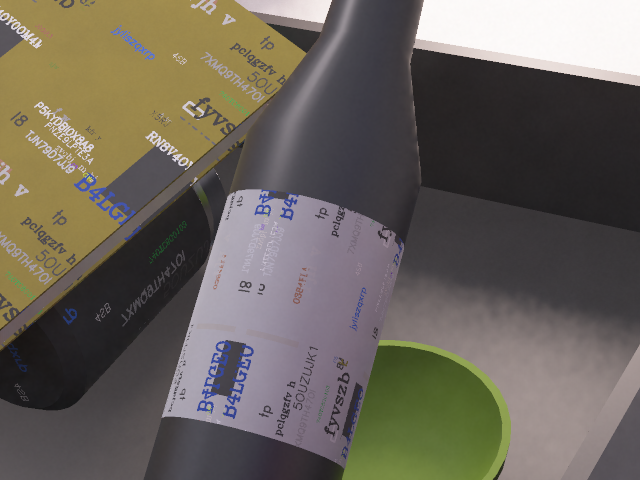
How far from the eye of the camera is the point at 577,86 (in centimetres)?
65.8

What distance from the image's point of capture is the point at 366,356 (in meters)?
0.516

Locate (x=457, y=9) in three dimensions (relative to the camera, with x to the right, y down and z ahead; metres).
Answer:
(0.072, -0.121, 0.862)

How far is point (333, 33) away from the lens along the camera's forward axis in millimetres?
543

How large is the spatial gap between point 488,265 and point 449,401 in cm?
9.9

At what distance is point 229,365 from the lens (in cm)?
49.9

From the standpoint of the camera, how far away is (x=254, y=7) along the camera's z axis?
89.2 cm

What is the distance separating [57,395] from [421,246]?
17.1cm

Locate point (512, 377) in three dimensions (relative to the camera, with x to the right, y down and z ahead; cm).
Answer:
(7.3, 5.2, 62.5)

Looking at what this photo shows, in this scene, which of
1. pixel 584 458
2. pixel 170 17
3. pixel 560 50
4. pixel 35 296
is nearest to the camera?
pixel 584 458

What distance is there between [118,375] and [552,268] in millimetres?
181

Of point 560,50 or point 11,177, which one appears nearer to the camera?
point 11,177

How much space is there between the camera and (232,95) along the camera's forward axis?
618 millimetres

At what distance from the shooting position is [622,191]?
2.224 feet

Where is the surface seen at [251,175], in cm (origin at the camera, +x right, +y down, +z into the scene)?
(-2.2, -2.0, 52.2)

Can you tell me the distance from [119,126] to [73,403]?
0.353 feet

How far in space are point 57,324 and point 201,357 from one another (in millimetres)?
113

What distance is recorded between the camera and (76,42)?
25.15 inches

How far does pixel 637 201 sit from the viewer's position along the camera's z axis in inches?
26.66

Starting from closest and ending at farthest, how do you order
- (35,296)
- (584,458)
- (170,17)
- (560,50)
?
1. (584,458)
2. (35,296)
3. (170,17)
4. (560,50)

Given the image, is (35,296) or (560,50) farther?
(560,50)

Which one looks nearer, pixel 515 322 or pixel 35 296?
pixel 35 296

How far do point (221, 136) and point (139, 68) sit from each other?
47mm
